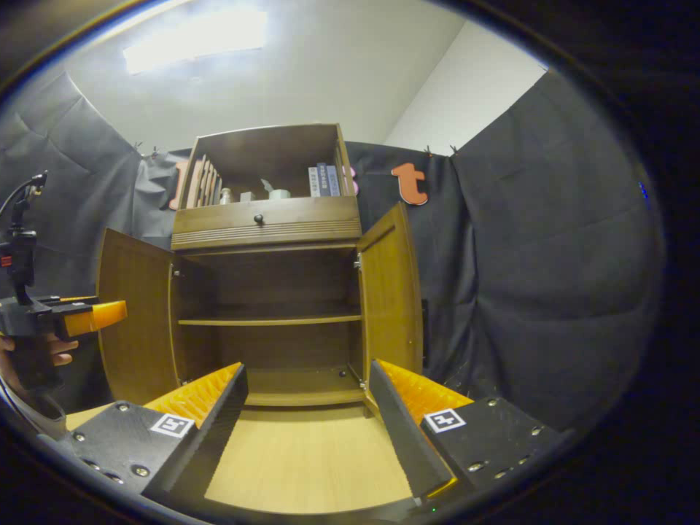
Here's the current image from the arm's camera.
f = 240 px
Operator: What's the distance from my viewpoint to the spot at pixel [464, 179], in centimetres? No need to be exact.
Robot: 121cm.
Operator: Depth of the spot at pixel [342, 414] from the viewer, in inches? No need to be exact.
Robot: 24in.
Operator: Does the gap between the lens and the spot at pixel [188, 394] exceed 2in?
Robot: Yes.
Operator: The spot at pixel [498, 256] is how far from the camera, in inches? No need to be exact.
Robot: 39in.
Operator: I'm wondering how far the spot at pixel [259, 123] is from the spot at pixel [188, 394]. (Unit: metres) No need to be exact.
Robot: 2.72m.
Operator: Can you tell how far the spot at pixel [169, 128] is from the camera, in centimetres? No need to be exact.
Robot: 149cm.
